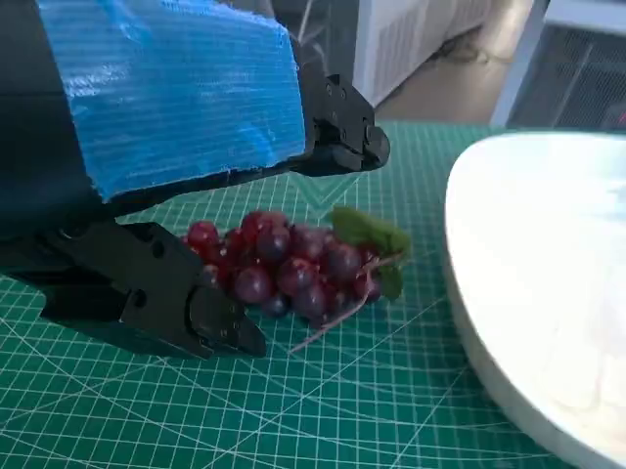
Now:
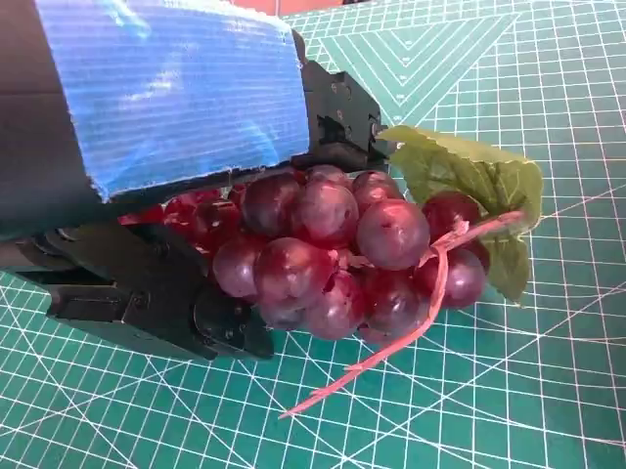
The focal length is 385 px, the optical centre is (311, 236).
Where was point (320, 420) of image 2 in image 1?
[285, 377]
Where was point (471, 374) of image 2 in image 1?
[372, 344]
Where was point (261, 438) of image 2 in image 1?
[247, 391]
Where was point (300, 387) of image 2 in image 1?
[271, 360]
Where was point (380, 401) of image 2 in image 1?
[322, 363]
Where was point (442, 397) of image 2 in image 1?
[357, 357]
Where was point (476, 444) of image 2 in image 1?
[377, 379]
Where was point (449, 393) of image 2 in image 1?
[361, 355]
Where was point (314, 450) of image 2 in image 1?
[283, 394]
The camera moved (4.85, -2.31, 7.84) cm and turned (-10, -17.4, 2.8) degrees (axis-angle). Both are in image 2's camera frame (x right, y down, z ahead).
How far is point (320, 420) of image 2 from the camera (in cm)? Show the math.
Same point in image 1: (285, 377)
Lens distortion: small
With the camera's turn undone = (285, 377) rotated by (10, 17.4, -2.8) degrees = (408, 305)
Disparity in y = 305 - 420 = -115 px
Pixels from centre = 305 - 236 = 69 px
Depth = (focal length * move down - pixels from centre * move ahead) / disparity = (385 * (-2.31) - 69 * 7.84) / (-115) = (-889.35 - 540.96) / (-115) = -1430.31 / (-115) = 12.4 cm
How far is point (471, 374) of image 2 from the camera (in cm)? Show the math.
Same point in image 1: (372, 344)
Lens distortion: small
With the camera's turn undone = (372, 344) rotated by (10, 17.4, -2.8) degrees = (502, 275)
Disparity in y = 275 - 374 = -99 px
Pixels from centre = 275 - 236 = 39 px
Depth = (focal length * move down - pixels from centre * move ahead) / disparity = (385 * (-2.31) - 39 * 7.84) / (-99) = (-889.35 - 305.76) / (-99) = -1195.11 / (-99) = 12.1 cm
